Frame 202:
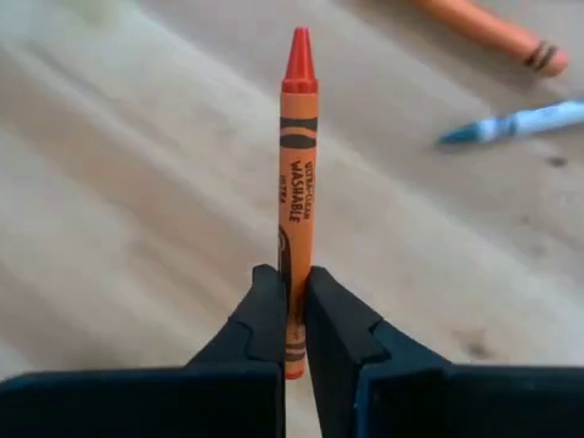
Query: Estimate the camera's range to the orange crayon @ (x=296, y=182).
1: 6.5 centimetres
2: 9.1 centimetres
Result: 2
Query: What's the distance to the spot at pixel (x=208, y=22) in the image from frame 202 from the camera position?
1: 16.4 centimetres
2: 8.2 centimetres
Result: 1
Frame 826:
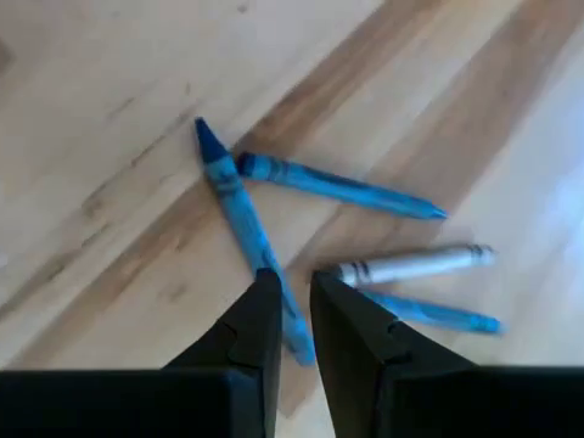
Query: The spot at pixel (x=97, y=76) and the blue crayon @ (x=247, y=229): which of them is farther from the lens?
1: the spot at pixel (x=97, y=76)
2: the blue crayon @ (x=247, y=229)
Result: 2
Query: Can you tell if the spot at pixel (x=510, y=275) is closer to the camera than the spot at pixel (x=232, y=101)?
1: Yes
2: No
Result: 2
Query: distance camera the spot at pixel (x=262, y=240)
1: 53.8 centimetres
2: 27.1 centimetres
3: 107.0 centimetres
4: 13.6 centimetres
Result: 4
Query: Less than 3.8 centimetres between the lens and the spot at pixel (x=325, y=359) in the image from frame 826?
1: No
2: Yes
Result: 1
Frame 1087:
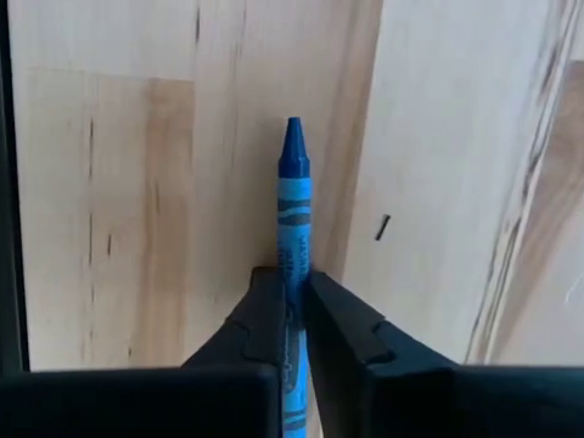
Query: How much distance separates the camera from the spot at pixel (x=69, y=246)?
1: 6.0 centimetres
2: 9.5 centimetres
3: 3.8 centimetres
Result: 2
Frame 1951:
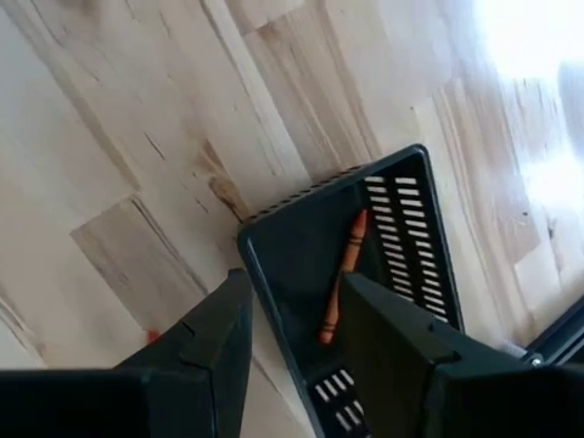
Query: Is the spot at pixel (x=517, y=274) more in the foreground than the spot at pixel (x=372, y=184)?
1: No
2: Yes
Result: 1
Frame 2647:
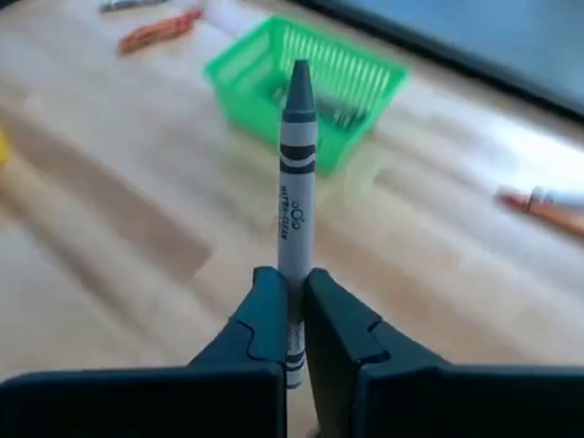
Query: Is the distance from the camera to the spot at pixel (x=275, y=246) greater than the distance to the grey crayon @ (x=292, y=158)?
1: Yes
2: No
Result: 1
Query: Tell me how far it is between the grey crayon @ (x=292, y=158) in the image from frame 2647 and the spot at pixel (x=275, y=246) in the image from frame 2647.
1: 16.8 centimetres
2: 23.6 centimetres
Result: 2
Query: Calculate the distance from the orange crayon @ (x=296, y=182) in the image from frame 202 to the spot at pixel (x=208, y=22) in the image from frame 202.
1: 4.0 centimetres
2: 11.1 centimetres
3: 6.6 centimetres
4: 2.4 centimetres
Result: 2
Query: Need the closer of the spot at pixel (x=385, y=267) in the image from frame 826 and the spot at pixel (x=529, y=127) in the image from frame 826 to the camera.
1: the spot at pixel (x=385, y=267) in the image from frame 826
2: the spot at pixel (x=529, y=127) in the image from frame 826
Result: 1
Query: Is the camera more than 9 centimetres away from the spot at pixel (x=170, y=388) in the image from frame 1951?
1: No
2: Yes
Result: 1
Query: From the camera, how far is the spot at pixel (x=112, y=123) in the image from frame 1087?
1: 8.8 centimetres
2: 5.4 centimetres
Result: 1
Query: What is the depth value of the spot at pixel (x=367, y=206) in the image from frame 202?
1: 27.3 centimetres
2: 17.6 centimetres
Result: 2
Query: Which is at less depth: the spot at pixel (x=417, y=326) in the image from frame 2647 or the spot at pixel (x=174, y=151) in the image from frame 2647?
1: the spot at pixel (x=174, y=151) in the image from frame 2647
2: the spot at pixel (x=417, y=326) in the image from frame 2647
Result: 2
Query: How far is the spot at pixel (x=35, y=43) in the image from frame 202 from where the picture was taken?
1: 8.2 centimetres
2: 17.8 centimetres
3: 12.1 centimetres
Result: 2
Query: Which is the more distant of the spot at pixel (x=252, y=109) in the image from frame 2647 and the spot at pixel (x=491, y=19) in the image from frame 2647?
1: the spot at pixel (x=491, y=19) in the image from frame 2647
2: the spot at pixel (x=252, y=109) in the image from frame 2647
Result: 1
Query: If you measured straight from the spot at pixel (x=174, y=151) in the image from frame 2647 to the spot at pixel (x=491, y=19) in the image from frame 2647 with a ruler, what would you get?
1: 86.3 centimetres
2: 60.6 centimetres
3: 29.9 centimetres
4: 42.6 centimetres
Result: 4
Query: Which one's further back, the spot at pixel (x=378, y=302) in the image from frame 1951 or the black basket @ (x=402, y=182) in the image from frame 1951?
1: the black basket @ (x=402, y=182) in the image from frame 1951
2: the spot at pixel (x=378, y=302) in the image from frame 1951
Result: 1
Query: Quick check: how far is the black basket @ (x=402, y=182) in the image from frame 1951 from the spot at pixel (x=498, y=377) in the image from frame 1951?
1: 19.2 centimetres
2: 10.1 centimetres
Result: 1
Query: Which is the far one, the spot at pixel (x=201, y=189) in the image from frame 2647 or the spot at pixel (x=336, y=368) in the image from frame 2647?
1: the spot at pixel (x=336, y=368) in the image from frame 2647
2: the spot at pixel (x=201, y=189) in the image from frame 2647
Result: 2
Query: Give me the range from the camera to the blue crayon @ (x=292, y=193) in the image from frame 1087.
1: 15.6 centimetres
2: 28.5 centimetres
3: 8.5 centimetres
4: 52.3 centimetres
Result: 3
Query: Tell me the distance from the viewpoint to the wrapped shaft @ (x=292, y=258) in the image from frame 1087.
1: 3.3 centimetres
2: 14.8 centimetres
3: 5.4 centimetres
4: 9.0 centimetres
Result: 4
